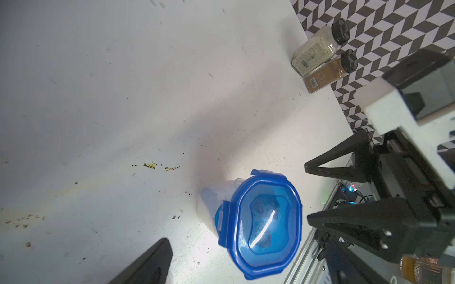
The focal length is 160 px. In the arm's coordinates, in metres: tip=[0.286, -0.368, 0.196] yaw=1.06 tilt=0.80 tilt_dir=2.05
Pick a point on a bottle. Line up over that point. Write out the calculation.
Bottle: at (316, 51)
Spot straight below the gripper: (185, 206)
Gap right in the picture ~ 0.240 m
Gap up in the picture ~ 0.294 m
Picture right, in the arm's axes = (cos(yaw), sin(yaw)) = (cos(1.06), sin(1.06)) = (0.489, 0.872)
Picture up, in the arm's axes = (-sin(yaw), cos(yaw)) = (-0.872, 0.489)
Move = gap right * picture right + gap up * picture up = 0.240 * (0.489, 0.872) + 0.294 * (-0.872, 0.489) = (-0.139, 0.353) m
Goal = tip + move = (0.286, -0.368) + (-0.139, 0.353) = (0.147, -0.015) m
Length of the move = sqrt((-0.139)**2 + 0.353**2) = 0.379 m
Lined up to begin with (within 0.02 m)? 0.379 >= 0.02, so no
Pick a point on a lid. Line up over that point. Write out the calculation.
Lid: at (261, 215)
Spot straight below the gripper: (185, 206)
Gap right in the picture ~ 0.040 m
Gap up in the picture ~ 0.005 m (measured in the arm's xy plane; from this camera angle, the point appears below the landing spot)
Picture right, in the arm's axes = (cos(yaw), sin(yaw)) = (cos(1.06), sin(1.06)) = (0.489, 0.872)
Picture up, in the arm's axes = (-sin(yaw), cos(yaw)) = (-0.872, 0.489)
Move = gap right * picture right + gap up * picture up = 0.040 * (0.489, 0.872) + 0.005 * (-0.872, 0.489) = (0.015, 0.037) m
Goal = tip + move = (0.286, -0.368) + (0.015, 0.037) = (0.301, -0.331) m
Length of the move = sqrt(0.015**2 + 0.037**2) = 0.040 m
Lined up to begin with (within 0.02 m)? 0.040 >= 0.02, so no
